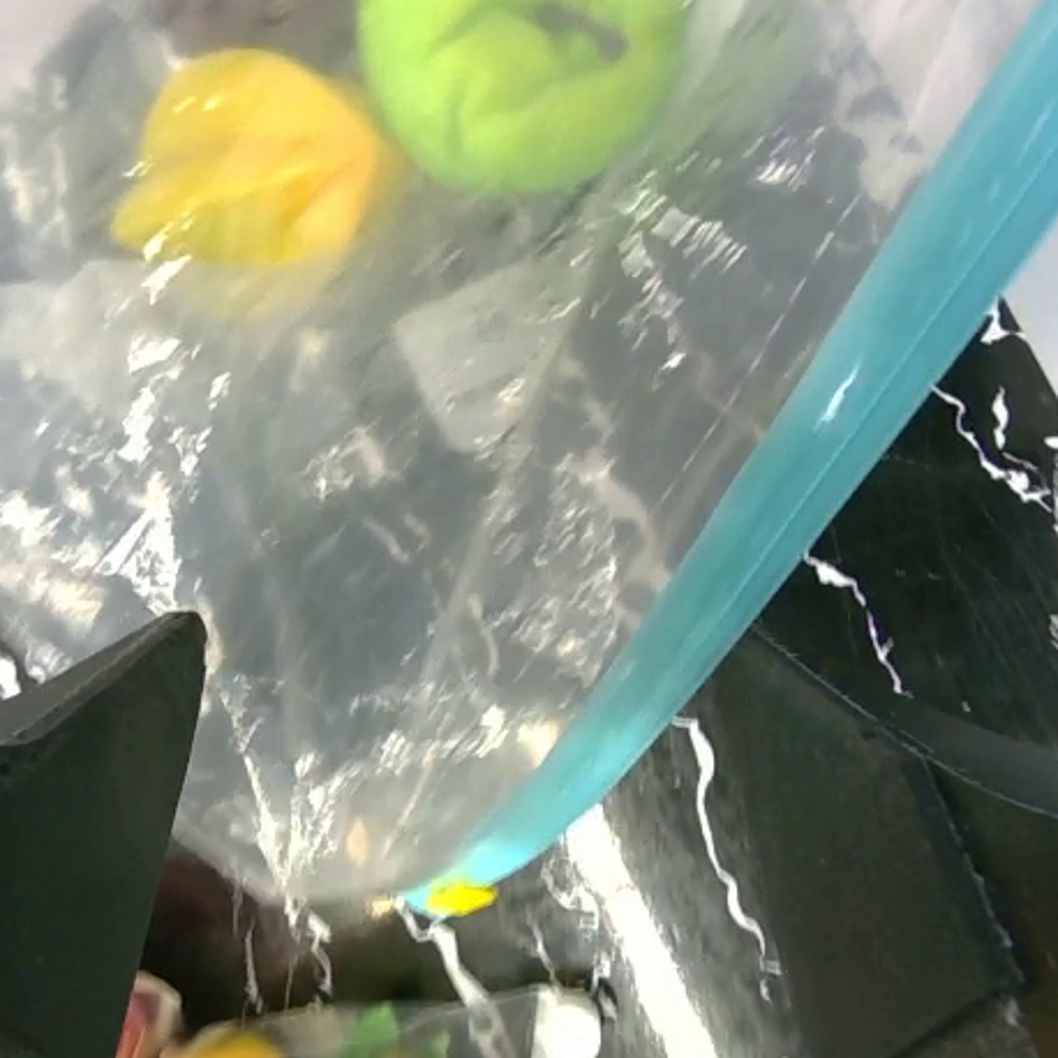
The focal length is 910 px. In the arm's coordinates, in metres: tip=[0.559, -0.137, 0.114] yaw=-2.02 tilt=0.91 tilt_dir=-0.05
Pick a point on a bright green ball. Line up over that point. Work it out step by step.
Bright green ball: at (513, 68)
Spot straight below the gripper: (625, 573)
Offset right in the image ≈ -0.024 m
Offset up in the image ≈ 0.127 m
Image right, in the arm's axes = (cos(yaw), sin(yaw)) = (cos(-2.02), sin(-2.02)) = (-0.434, -0.901)
Image up, in the arm's axes = (-sin(yaw), cos(yaw)) = (0.901, -0.434)
Move = offset right · image right + offset up · image up = -0.024 · (-0.434, -0.901) + 0.127 · (0.901, -0.434) = (0.125, -0.033) m
New position = tip + move = (0.559, -0.137) + (0.125, -0.033) = (0.684, -0.170) m
Length of the move = √(0.125² + (-0.033)²) = 0.129 m
Lined up to begin with (within 0.02 m)? 0.129 ≥ 0.02, so no
